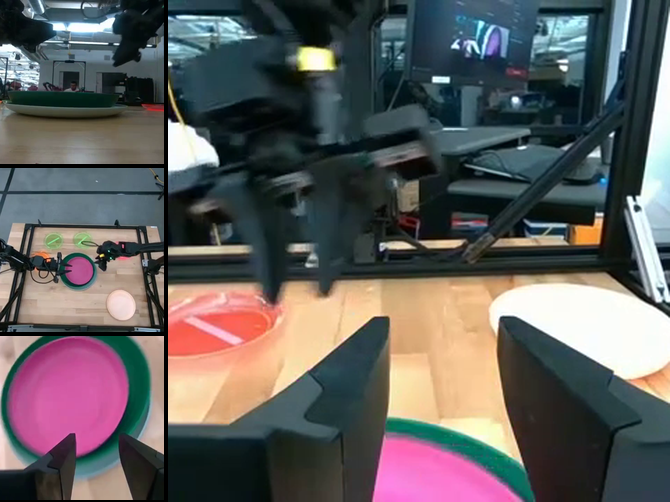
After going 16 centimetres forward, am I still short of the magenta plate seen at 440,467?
no
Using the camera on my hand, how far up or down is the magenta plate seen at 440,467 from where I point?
15.6 centimetres down
